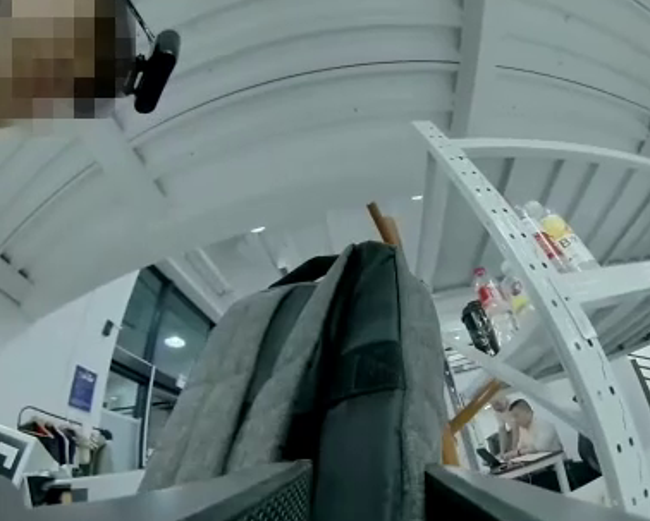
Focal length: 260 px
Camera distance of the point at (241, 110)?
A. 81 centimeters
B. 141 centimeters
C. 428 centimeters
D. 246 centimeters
B
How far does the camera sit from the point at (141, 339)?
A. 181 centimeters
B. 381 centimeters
B
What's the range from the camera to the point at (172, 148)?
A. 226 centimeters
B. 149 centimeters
B
